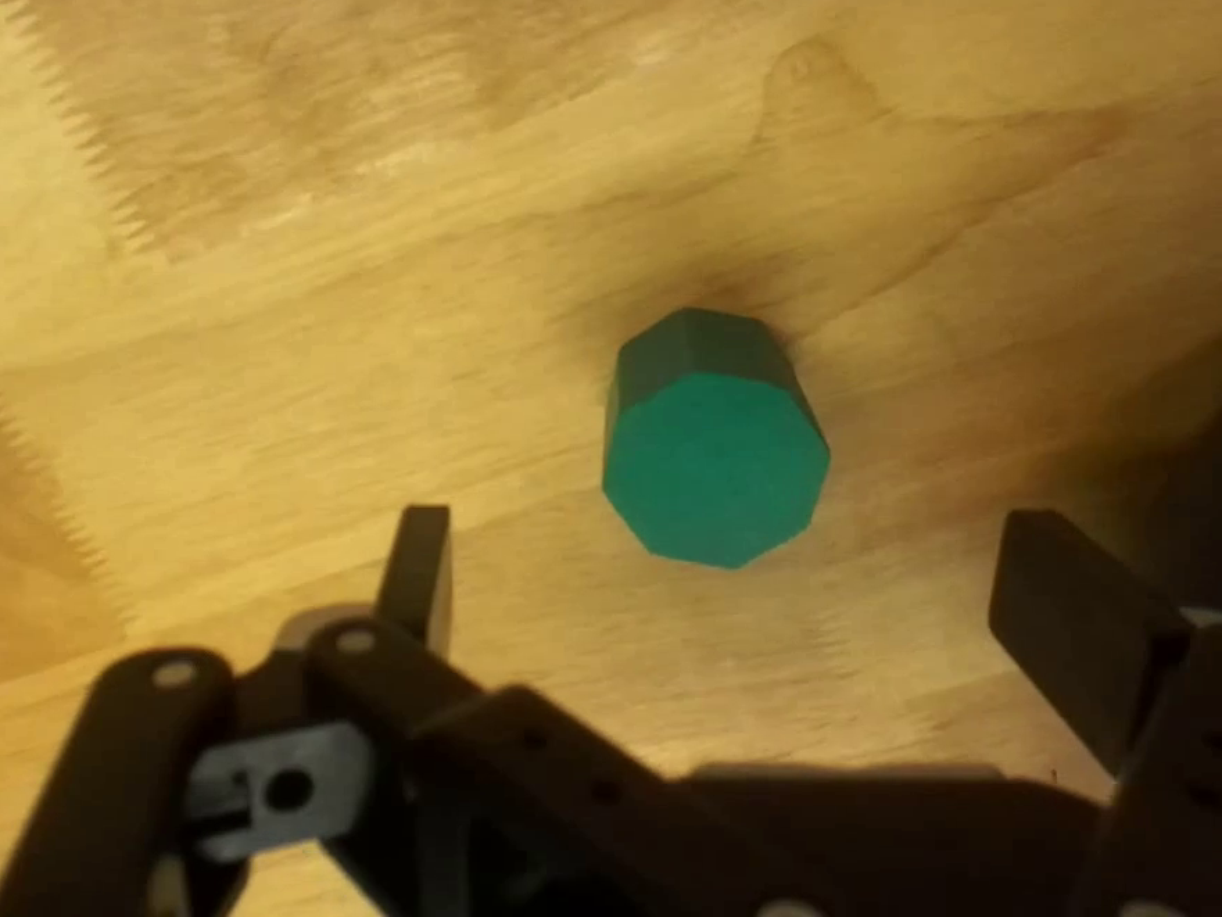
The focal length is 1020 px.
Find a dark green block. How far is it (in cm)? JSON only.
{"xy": [719, 457], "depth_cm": 18.0}
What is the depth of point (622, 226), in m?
0.20
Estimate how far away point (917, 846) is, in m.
0.09
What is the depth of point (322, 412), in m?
0.23
